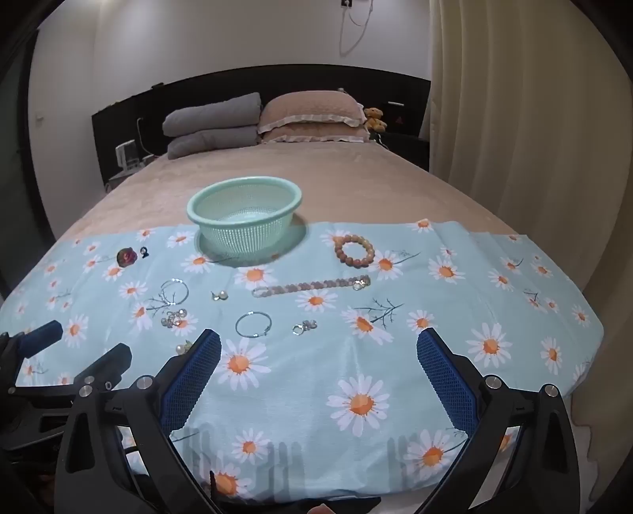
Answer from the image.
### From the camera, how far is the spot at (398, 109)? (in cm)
160.3 cm.

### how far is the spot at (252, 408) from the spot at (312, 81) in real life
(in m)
1.946 m.

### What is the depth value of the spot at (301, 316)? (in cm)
29.4 cm.

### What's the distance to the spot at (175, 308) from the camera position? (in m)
0.292 m.

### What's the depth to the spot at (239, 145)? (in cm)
130.0 cm.

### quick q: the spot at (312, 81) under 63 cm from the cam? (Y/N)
N.

